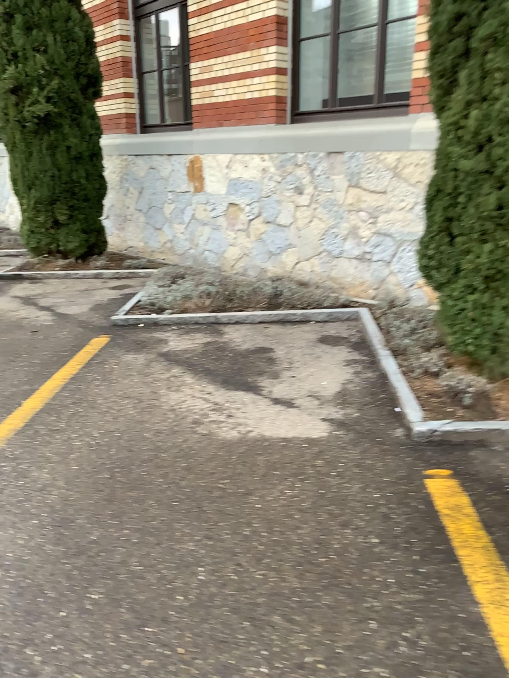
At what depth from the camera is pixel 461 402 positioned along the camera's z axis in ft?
9.98

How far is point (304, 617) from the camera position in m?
1.81

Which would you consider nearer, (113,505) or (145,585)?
(145,585)

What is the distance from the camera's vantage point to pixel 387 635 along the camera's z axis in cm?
173

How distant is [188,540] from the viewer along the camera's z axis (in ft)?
7.23

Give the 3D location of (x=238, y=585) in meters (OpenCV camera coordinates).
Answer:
(-0.05, 0.89, 1.96)

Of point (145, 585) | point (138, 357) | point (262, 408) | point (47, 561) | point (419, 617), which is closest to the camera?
point (419, 617)

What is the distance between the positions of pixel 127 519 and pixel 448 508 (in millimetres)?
1333

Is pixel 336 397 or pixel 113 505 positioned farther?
pixel 336 397

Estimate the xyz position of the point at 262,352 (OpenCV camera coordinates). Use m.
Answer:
(0.07, 0.16, 4.32)

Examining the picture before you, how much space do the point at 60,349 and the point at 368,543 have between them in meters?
3.21

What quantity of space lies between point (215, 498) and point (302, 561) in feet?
1.82

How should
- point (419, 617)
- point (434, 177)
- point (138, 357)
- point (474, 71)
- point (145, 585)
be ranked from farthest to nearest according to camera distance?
point (138, 357) → point (434, 177) → point (474, 71) → point (145, 585) → point (419, 617)

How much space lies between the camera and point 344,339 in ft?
14.8

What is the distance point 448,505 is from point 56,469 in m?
1.84

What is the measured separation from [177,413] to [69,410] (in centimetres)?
68

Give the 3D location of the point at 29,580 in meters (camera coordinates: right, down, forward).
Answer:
(-0.81, 0.90, 2.03)

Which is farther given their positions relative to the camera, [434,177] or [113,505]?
[434,177]

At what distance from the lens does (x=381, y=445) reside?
2863mm

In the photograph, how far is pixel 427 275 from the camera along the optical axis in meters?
3.27

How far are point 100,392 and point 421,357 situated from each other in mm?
2088

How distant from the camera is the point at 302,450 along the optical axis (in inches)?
112

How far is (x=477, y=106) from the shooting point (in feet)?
8.99
